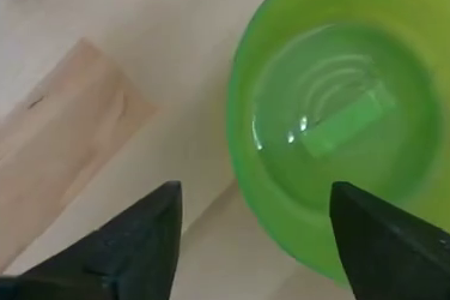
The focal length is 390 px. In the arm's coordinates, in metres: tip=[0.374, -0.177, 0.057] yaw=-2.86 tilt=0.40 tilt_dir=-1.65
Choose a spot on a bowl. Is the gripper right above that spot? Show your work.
Bowl: pixel (396, 107)
Where the gripper would land: (225, 178)
Error right in the picture: about 0.078 m
Error up in the picture: about 0.032 m
Picture right, in the arm's axes = (cos(yaw), sin(yaw)) = (cos(-2.86), sin(-2.86)) = (-0.961, -0.278)
Picture up, in the arm's axes = (-sin(yaw), cos(yaw)) = (0.278, -0.961)
Move = error right * picture right + error up * picture up = 0.078 * (-0.961, -0.278) + 0.032 * (0.278, -0.961) = (-0.066, -0.052) m
Target = tip + move = (0.374, -0.177) + (-0.066, -0.052) = (0.308, -0.229) m
Distance to move = sqrt((-0.066)^2 + (-0.052)^2) = 0.084 m
Lined up (within 0.02 m)? 0.084 >= 0.02, so no
